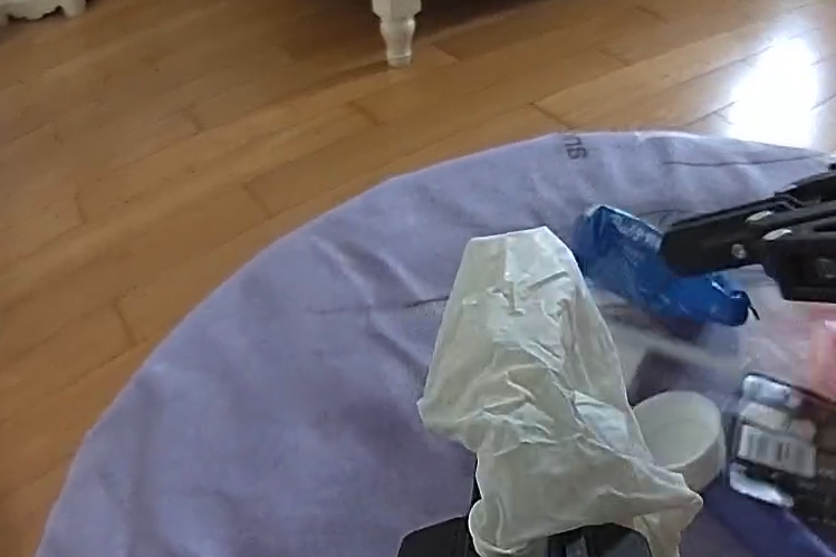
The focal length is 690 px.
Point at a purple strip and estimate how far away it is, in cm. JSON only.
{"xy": [809, 555], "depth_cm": 20.2}
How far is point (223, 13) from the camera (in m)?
1.694
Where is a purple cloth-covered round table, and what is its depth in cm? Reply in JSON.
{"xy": [240, 460], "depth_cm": 22.3}
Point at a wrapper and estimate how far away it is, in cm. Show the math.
Location: (636, 259)
Opposite edges: (577, 225), (730, 328)
Size in pixels = sqrt((730 - 577)^2 + (328 - 225)^2) = 184 px
Actual size ≈ 7.2 cm
Distance from the camera = focal length * actual size / size in pixels = 690 * 7.2 / 184 = 27.0 cm
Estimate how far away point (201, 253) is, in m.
1.061
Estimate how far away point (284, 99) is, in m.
1.383
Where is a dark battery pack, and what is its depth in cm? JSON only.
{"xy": [809, 449], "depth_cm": 23.9}
